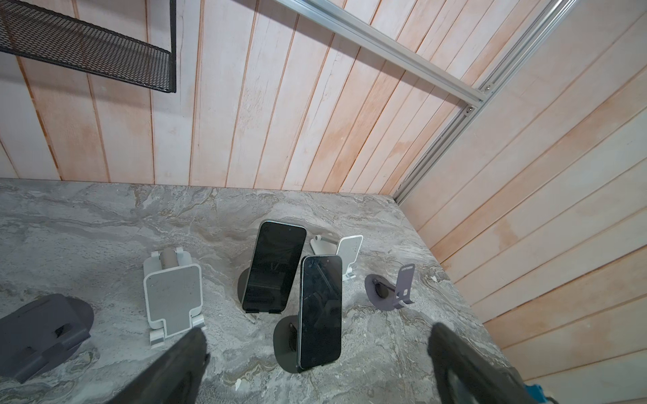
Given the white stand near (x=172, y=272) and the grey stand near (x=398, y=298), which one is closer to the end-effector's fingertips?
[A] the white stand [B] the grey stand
[A] the white stand
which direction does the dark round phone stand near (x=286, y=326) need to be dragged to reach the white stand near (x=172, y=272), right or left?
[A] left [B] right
[A] left
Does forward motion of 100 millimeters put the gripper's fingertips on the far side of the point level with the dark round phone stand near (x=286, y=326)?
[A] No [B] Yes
[A] No
